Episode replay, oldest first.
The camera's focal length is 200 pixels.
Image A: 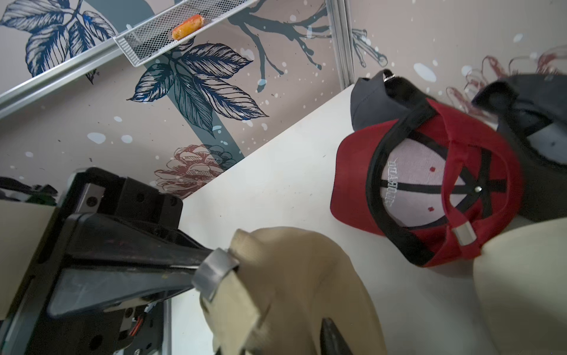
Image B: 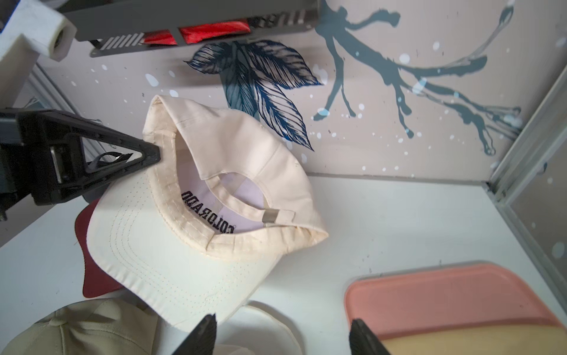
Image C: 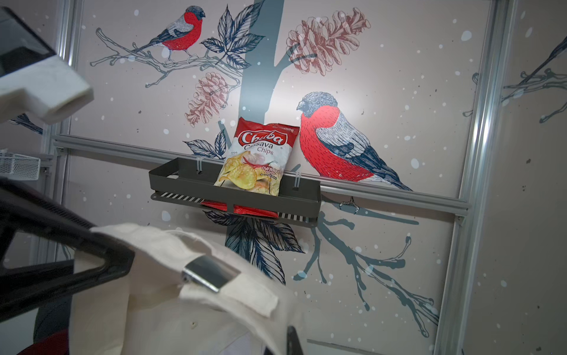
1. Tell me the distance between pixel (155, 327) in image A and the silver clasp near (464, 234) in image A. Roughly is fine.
~499 mm
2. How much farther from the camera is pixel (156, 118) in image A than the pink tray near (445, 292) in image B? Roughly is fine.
252 mm
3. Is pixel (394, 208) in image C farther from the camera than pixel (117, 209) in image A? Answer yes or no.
yes
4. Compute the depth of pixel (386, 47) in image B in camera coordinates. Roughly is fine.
~389 mm
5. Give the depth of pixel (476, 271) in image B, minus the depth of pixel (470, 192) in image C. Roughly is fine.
-205 mm
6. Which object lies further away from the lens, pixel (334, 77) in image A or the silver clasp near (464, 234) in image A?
pixel (334, 77) in image A
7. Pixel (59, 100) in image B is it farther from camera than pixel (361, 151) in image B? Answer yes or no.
yes
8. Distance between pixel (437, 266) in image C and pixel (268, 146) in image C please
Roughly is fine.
~593 mm
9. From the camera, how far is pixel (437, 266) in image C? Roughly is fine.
~585 mm
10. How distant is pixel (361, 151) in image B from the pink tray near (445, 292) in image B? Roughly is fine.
~316 mm
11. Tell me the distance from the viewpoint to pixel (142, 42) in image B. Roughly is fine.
~309 mm
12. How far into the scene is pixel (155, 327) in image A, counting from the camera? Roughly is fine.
~366 mm
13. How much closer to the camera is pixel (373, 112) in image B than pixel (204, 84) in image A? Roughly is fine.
98 mm
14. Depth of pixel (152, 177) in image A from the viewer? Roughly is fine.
~629 mm
